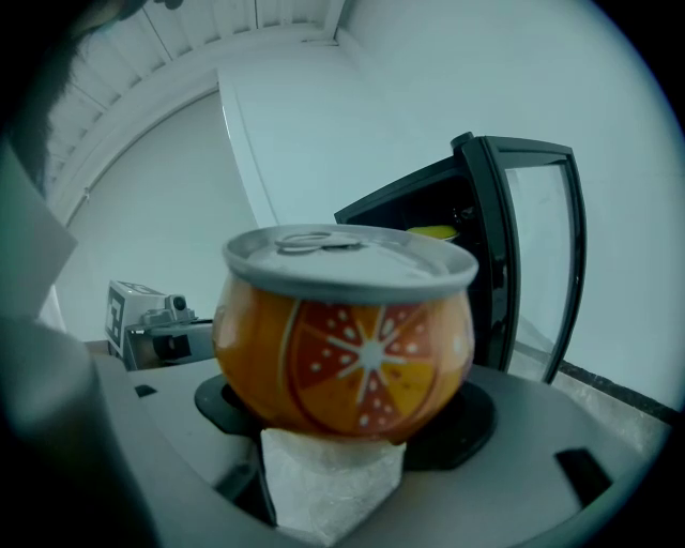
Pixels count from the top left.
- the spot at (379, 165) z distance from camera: 861mm
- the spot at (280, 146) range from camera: 723mm
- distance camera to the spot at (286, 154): 738mm
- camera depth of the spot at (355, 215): 415mm
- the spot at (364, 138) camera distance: 814mm
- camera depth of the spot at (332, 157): 796mm
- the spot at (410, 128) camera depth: 765mm
